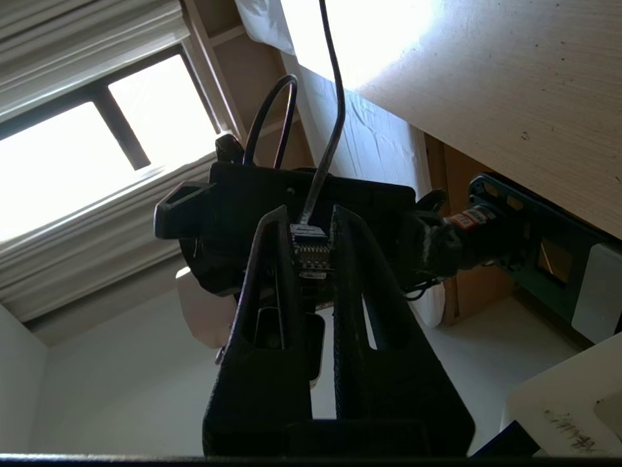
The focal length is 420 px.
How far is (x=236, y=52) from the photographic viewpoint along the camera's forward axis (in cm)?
214.7

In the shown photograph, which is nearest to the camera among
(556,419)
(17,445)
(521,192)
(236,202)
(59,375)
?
(236,202)

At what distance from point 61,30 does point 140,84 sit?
1.520ft

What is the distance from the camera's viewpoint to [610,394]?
0.356 m

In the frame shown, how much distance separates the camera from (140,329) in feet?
7.750

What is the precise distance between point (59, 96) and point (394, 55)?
6.526 ft

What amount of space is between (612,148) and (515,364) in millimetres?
1587

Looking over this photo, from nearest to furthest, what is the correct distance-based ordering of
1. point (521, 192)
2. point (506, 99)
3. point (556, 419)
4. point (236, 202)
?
1. point (236, 202)
2. point (556, 419)
3. point (506, 99)
4. point (521, 192)

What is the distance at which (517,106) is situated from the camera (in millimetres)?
459

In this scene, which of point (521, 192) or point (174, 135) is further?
point (174, 135)

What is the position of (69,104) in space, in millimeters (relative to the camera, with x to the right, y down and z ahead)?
(-1238, -660, 2032)

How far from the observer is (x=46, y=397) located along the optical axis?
2101 mm

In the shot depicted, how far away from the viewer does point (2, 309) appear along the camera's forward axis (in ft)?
7.245

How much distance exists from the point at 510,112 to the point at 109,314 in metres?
2.544

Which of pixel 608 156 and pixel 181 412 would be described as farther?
pixel 181 412

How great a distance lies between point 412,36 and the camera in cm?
57.8

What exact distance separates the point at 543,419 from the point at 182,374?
6.579ft

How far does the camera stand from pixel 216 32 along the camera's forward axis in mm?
2078

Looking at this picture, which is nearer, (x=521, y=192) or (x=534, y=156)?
(x=534, y=156)

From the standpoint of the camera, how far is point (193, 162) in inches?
89.76

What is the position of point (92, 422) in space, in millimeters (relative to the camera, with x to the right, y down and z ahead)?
(-1056, 915, 1921)

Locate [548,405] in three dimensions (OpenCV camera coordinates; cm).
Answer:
(19.2, 14.0, 35.4)

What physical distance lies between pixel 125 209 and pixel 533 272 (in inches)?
82.26
